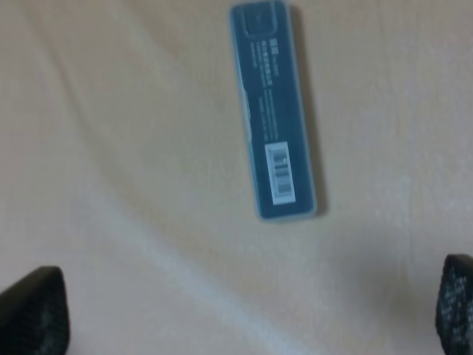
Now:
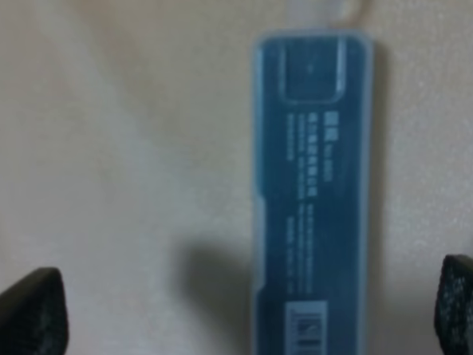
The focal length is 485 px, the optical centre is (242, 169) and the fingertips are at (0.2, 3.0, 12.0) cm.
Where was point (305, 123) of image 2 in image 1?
[260, 46]
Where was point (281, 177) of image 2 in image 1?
[252, 76]
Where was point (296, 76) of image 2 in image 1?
[251, 22]
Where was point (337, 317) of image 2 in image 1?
[294, 149]
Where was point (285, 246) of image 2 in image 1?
[260, 114]
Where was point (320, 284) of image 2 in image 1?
[281, 132]
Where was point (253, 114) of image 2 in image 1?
[232, 46]
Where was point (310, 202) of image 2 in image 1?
[269, 88]
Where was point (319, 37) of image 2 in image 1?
[260, 2]
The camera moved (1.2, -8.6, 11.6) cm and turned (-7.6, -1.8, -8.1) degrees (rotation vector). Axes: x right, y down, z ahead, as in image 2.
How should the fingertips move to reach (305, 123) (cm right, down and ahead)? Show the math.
Same point in image 1: (260, 46)
Lens distortion: small
With the camera's turn undone = (260, 46) rotated by (7.6, 1.8, 8.1) degrees = (299, -20)
Parallax in y = -20 - 123 = -143 px
Pixels from centre = -20 - 169 = -189 px
Depth = (focal length * move down - pixels from centre * move ahead) / parallax = (485 * (-8.6) - (-189) * 11.6) / (-143) = (-4171 - (-2192.4)) / (-143) = -1978.6 / (-143) = 13.8 cm
Right of the camera = (x - centre x) * depth / focal length = (305 - 242) * 13.8 / 485 = 1.8 cm
Down from the camera = (y - centre y) * depth / focal length = (123 - 169) * 13.8 / 485 = -1.3 cm
From the fingertips = (right, down, depth) - fingertips = (1.8, -1.3, 13.8) - (0.2, 3.0, 12.0) = (1.6, -4.3, 1.8) cm
Is that point where the fingertips would close? no
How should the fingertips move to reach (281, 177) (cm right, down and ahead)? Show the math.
Same point in image 1: (252, 76)
Lens distortion: small
With the camera's turn undone = (252, 76) rotated by (7.6, 1.8, 8.1) degrees = (286, 11)
Parallax in y = 11 - 177 = -166 px
Pixels from centre = 11 - 169 = -158 px
Depth = (focal length * move down - pixels from centre * move ahead) / parallax = (485 * (-8.6) - (-158) * 11.6) / (-166) = (-4171 - (-1832.8)) / (-166) = -2338.2 / (-166) = 14.1 cm
Right of the camera = (x - centre x) * depth / focal length = (281 - 242) * 14.1 / 485 = 1.1 cm
Down from the camera = (y - centre y) * depth / focal length = (177 - 169) * 14.1 / 485 = 0.2 cm
From the fingertips = (right, down, depth) - fingertips = (1.1, 0.2, 14.1) - (0.2, 3.0, 12.0) = (0.9, -2.8, 2.1) cm
Is that point where the fingertips would close? no
